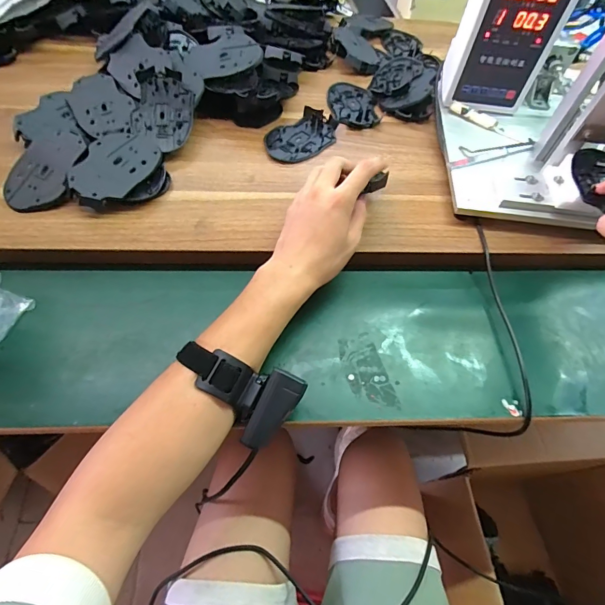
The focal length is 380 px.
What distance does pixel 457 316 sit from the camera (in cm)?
42.5

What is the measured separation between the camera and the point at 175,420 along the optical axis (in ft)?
0.958

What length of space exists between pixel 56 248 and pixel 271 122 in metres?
0.332

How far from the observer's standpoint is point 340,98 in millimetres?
595

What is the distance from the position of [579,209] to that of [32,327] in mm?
598

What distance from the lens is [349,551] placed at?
44.2 cm

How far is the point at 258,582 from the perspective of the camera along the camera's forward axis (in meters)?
0.411

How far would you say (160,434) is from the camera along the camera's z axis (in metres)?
0.285

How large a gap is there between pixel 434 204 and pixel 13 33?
70.5cm

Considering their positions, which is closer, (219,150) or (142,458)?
(142,458)

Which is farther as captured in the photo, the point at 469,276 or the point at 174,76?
the point at 174,76

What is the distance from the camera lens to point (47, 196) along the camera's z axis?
16.92 inches

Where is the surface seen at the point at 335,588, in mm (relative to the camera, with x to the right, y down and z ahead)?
(39, 334, 441)

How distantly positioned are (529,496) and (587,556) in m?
0.160

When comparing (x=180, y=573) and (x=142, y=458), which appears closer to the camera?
(x=142, y=458)

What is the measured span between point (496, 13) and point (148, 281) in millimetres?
521

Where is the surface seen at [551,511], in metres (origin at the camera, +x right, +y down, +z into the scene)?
(0.619, 0.521, 0.941)

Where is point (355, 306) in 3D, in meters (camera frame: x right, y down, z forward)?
(0.060, 0.005, 0.431)

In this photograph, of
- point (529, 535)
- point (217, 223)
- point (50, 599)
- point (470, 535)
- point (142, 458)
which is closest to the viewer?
point (50, 599)

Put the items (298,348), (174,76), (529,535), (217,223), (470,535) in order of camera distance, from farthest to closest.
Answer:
(529,535), (470,535), (174,76), (217,223), (298,348)

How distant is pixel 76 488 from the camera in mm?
271

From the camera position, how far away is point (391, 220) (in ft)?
1.503

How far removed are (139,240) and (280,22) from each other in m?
0.476
